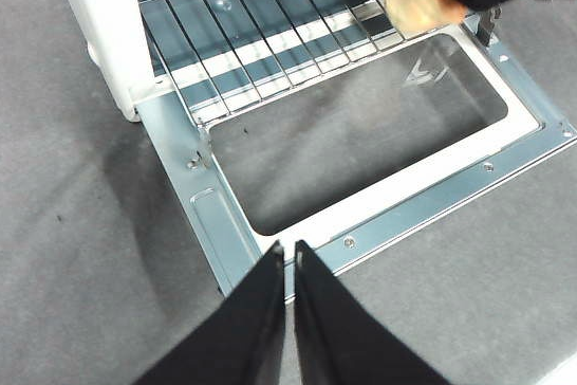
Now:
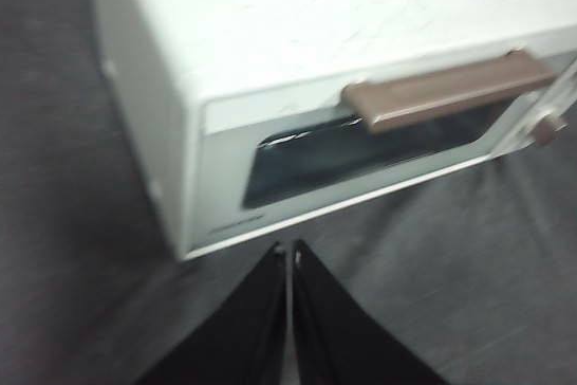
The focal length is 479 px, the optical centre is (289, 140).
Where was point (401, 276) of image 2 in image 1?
[363, 123]
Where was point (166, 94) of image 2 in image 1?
out of view
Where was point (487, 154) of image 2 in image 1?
out of view
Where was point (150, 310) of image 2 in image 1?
[113, 170]
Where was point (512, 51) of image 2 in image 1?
out of view
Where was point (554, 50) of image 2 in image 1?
out of view
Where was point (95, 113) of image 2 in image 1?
out of view
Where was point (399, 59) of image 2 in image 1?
out of view
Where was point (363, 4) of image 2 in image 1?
out of view
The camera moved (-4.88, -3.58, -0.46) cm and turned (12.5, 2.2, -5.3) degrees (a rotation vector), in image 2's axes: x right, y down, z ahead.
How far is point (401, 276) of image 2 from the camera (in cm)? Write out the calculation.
In image 1: (363, 123)
Lens distortion: small
With the camera's turn undone = (363, 123) rotated by (-12.5, -2.2, 5.3) degrees = (342, 234)
Shift in x = 342 − 401 = -59 px
Pixels from centre = 342 − 289 = 53 px
Depth = (focal length × move right − pixels from centre × move ahead) ÷ shift = (479 × (-4.88) − 53 × (-0.46)) ÷ (-59) = (-2337.52 − (-24.38)) ÷ (-59) = -2313.14 ÷ (-59) = 39.2 cm
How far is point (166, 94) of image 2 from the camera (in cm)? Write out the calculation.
In image 1: out of view, so can't triangulate
Depth by eye ≈ 22.8 cm
